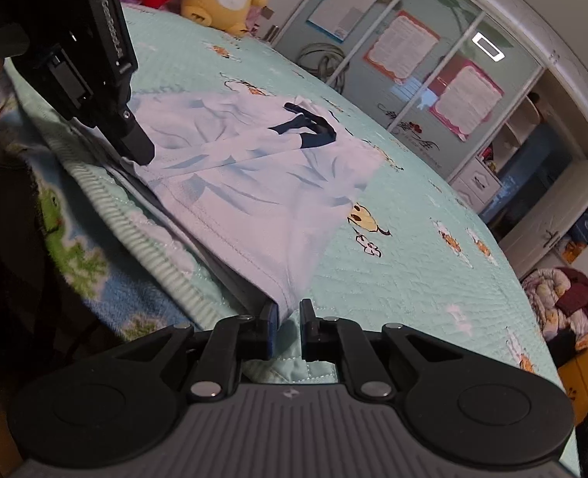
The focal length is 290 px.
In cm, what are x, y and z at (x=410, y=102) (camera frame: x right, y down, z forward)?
(97.1, -113.1, 208.8)

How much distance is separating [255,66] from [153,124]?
0.659 meters

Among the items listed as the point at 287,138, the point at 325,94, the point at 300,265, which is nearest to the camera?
the point at 300,265

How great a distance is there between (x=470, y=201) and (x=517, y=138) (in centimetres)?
82.4

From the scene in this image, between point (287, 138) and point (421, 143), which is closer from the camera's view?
point (287, 138)

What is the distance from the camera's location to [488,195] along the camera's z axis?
208.1 centimetres

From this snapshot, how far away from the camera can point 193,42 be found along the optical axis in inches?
23.43

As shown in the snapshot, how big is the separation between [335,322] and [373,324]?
4.94 inches

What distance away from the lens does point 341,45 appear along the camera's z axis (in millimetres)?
2093

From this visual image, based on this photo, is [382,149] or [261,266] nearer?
[261,266]

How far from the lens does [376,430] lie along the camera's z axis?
46mm

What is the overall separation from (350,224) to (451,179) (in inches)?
91.11

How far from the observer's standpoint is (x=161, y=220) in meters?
0.154

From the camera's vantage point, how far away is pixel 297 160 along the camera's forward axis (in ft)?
1.106

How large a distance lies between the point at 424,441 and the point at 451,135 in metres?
2.548

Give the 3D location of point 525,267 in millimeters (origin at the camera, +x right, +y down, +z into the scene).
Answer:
(2122, 270, 2021)

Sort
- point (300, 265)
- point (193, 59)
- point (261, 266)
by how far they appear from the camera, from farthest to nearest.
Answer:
point (193, 59)
point (300, 265)
point (261, 266)

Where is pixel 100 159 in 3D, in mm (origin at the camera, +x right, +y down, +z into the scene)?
(-129, -53, 157)

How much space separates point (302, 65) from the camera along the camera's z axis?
2286 mm

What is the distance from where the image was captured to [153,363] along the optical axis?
60 mm

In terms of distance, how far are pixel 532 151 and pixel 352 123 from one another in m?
3.942

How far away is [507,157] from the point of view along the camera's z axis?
7.484ft

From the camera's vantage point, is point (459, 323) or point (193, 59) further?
point (193, 59)
